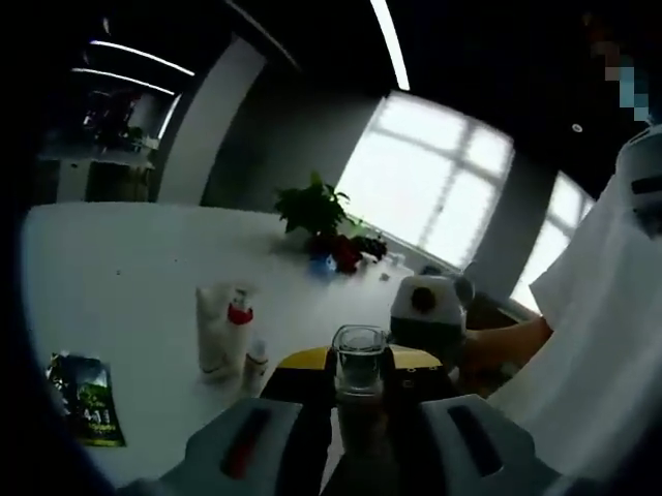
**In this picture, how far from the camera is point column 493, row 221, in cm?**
~192.0cm.

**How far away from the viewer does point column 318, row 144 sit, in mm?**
~2502mm.

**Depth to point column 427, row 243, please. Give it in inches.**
~88.4in.

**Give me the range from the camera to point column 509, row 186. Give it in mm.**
~1820mm.

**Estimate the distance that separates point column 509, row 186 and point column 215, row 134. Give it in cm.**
~346.1cm.

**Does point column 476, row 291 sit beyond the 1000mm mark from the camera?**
Yes.

